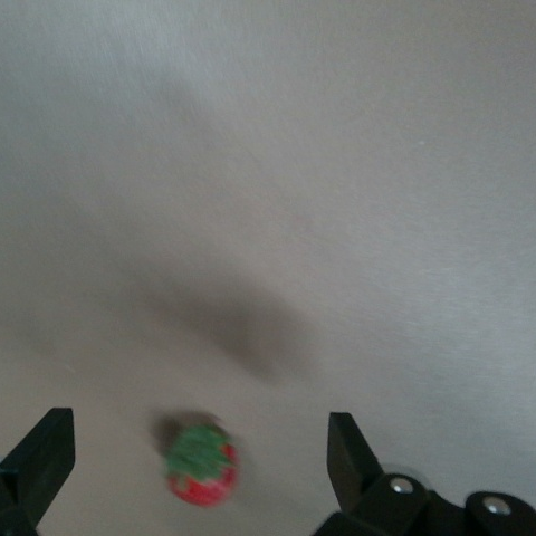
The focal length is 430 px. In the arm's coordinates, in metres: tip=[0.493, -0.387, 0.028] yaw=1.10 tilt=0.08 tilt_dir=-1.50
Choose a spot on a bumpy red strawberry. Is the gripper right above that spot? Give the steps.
Bumpy red strawberry: pixel (201, 460)
Where the gripper would land: (211, 399)
Gap right in the picture ≈ -0.003 m
Gap up in the picture ≈ -0.022 m
Picture right, in the arm's axes = (cos(yaw), sin(yaw)) = (cos(1.10), sin(1.10)) = (0.454, 0.891)
Picture up, in the arm's axes = (-sin(yaw), cos(yaw)) = (-0.891, 0.454)
Move = gap right × picture right + gap up × picture up = -0.003 × (0.454, 0.891) + (-0.022) × (-0.891, 0.454) = (0.018, -0.013) m
Goal = tip + move = (0.493, -0.387) + (0.018, -0.013) = (0.511, -0.400) m
Length of the move = √(0.018² + (-0.013)²) = 0.022 m
Lined up (within 0.02 m)? 0.022 ≥ 0.02, so no
